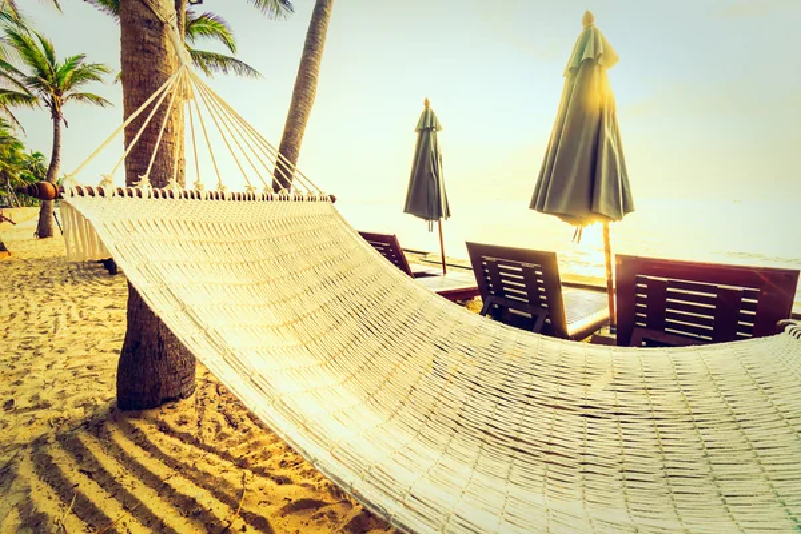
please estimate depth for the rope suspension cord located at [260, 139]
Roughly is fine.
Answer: About 1.8 metres.
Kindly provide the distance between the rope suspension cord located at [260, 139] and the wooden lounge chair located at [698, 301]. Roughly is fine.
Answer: About 1.9 metres.
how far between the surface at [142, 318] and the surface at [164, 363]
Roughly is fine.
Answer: About 0.2 metres.
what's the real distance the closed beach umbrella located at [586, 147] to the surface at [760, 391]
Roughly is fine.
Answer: About 1.5 metres.
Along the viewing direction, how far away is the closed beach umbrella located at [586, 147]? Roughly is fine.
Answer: About 2.3 metres.
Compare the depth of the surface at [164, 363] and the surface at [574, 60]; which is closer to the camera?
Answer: The surface at [164, 363].
